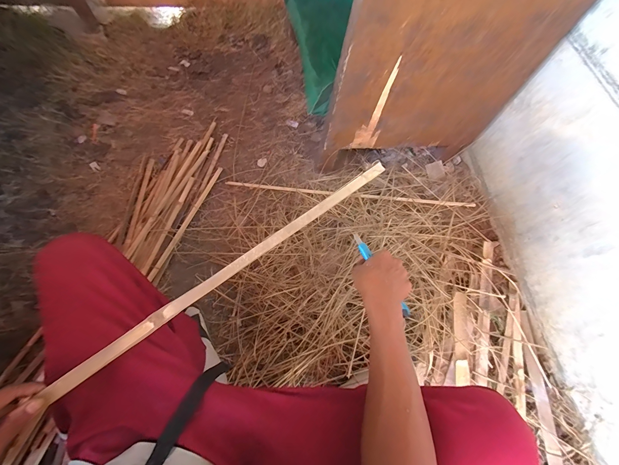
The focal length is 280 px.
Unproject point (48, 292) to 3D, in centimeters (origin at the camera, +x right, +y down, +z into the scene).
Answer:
(-42.1, 9.6, 44.7)

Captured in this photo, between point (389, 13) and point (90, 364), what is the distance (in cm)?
75.6

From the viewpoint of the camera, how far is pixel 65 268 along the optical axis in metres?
0.46

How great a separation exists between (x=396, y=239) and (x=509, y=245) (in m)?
0.38

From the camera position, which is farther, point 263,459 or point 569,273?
point 569,273

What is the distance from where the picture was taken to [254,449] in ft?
1.24

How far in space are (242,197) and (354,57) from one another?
528 millimetres

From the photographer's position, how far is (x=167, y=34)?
1.20m

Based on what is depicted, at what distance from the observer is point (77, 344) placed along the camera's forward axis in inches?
17.57

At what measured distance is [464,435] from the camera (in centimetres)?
32.8

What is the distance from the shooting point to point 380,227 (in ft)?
2.59

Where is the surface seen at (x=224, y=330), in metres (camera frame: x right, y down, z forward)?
(-0.235, 0.272, 0.770)

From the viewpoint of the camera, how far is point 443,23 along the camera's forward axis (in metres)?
0.56

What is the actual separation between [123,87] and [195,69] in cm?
28.3

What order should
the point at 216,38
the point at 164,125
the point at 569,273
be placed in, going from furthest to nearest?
1. the point at 216,38
2. the point at 164,125
3. the point at 569,273

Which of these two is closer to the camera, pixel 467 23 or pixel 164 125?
pixel 467 23

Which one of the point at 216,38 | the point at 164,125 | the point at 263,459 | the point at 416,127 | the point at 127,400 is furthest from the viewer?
the point at 216,38

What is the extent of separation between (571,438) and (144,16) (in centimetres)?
204.1

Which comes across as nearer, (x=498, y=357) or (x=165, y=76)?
(x=498, y=357)

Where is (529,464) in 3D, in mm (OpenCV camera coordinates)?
(234, 247, 295)

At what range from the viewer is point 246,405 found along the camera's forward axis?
0.42 metres

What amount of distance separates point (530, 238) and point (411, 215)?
32.1cm

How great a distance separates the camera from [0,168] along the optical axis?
0.90m
